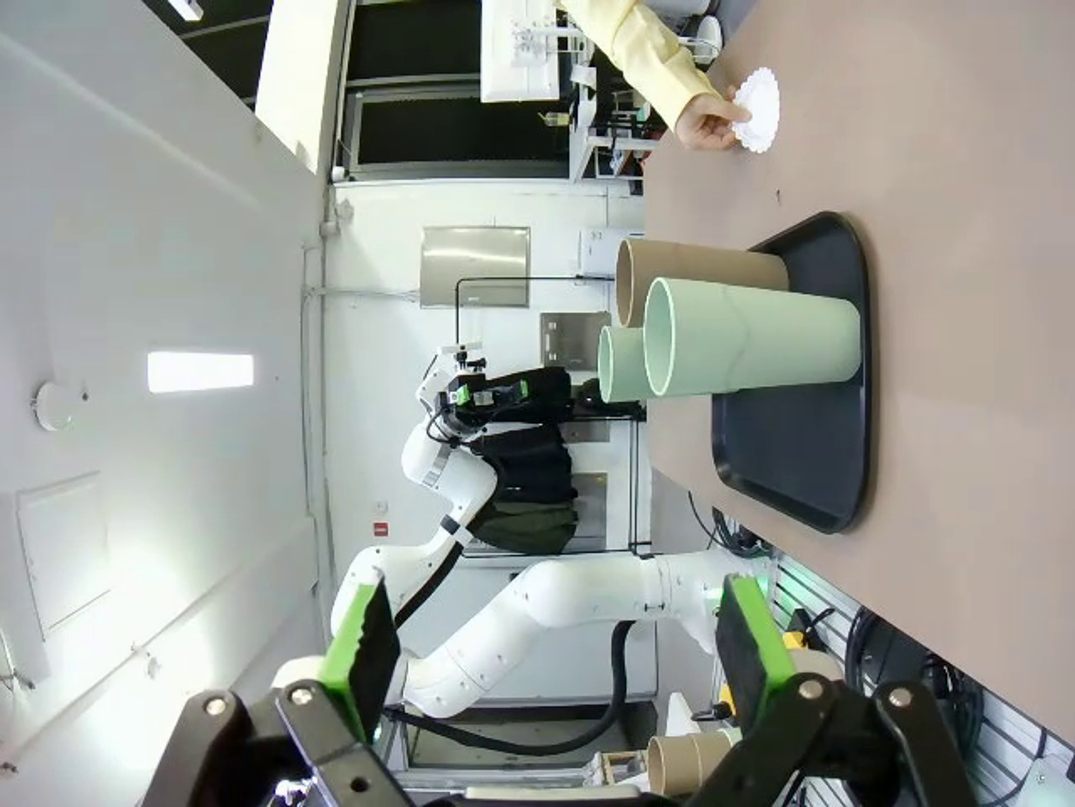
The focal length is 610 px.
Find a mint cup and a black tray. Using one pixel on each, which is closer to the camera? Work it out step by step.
Mint cup: pixel (714, 337), depth: about 39.6 cm
Black tray: pixel (790, 444), depth: about 54.9 cm
Comparison: 39.6 < 54.9
Closer to the camera: mint cup
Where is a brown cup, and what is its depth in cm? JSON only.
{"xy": [644, 261], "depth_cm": 52.0}
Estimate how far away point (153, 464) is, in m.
2.276
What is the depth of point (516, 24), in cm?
281.3
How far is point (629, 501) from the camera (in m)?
4.220
